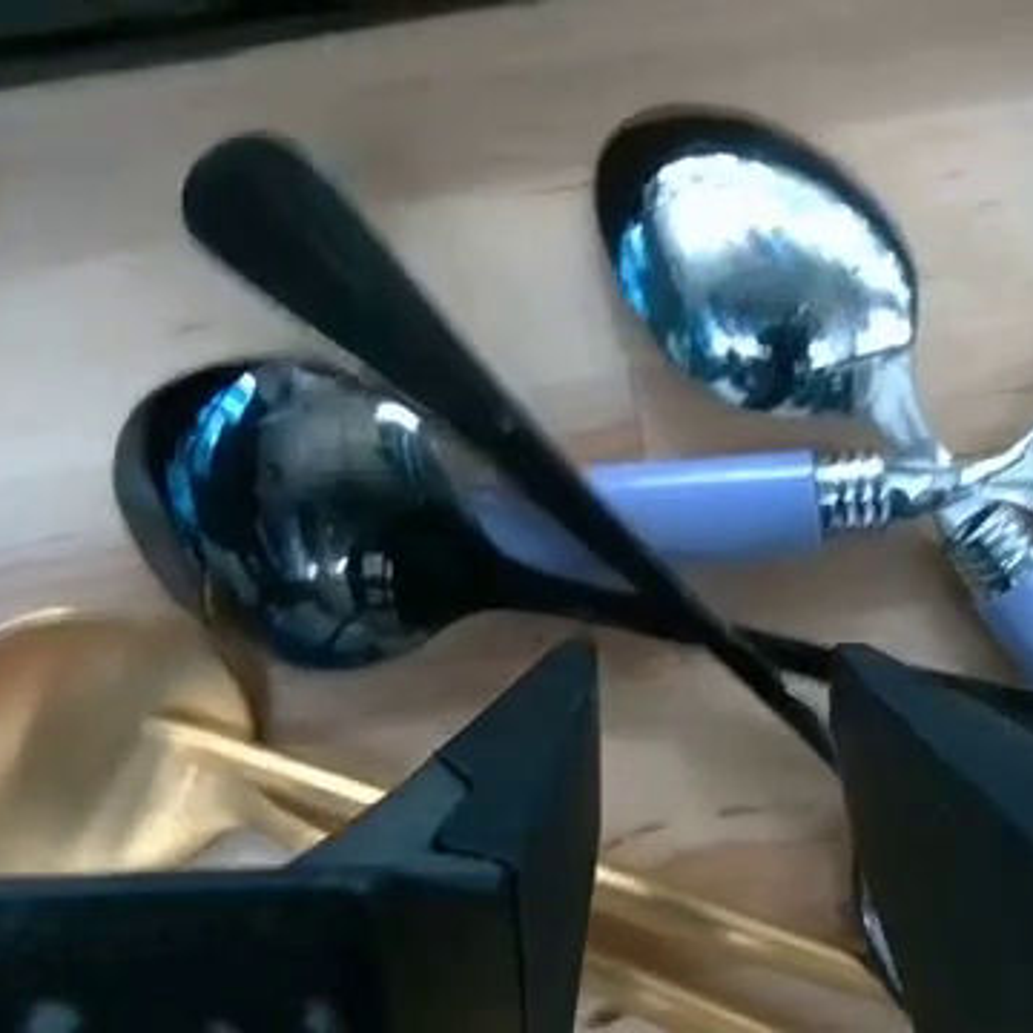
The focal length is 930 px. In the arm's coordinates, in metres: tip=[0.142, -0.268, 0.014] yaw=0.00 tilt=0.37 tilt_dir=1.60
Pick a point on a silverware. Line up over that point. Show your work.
Silverware: at (664, 546)
Spot straight below the gripper: (731, 655)
Error right in the image ≈ -0.009 m
Error up in the image ≈ 0.014 m
Image right, in the arm's axes = (cos(yaw), sin(yaw)) = (cos(0.00), sin(0.00)) = (1.000, 0.000)
Image up, in the arm's axes = (-sin(yaw), cos(yaw)) = (0.000, 1.000)
Move = error right × image right + error up × image up = -0.009 × (1.000, 0.000) + 0.014 × (0.000, 1.000) = (-0.009, 0.014) m
Target = tip + move = (0.142, -0.268) + (-0.009, 0.014) = (0.133, -0.254) m
Distance to move = √((-0.009)² + 0.014²) = 0.017 m
Lined up to begin with (within 0.02 m)? 0.017 < 0.02, so yes
